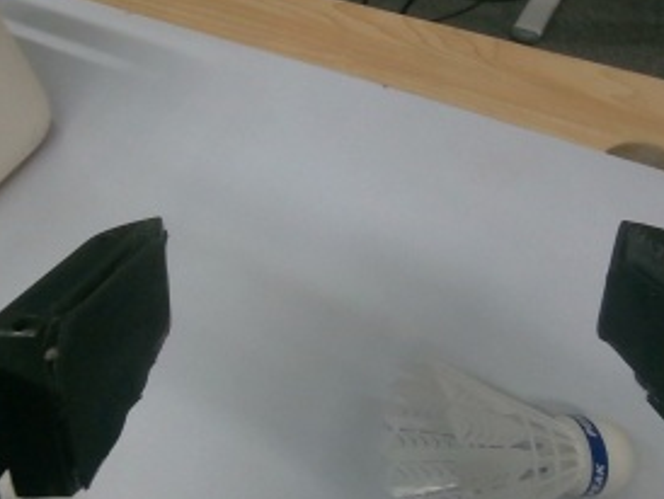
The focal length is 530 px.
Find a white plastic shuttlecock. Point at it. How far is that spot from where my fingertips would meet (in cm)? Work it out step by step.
Where the fingertips would meet: at (373, 250), depth ≈ 11.2 cm
White plastic shuttlecock: at (488, 456), depth ≈ 15.2 cm
Ahead = object depth - fingertip depth = 15.2 - 11.2 = 4.0 cm
Right of the fingertips ≈ 3.6 cm
Down from the fingertips ≈ 6.2 cm
Total distance = √(ahead² + right² + down²) = √(4.0² + 3.6² + 6.2²) = 8.2 cm
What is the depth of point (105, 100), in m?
0.321
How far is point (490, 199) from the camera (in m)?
0.263
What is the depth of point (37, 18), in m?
0.377
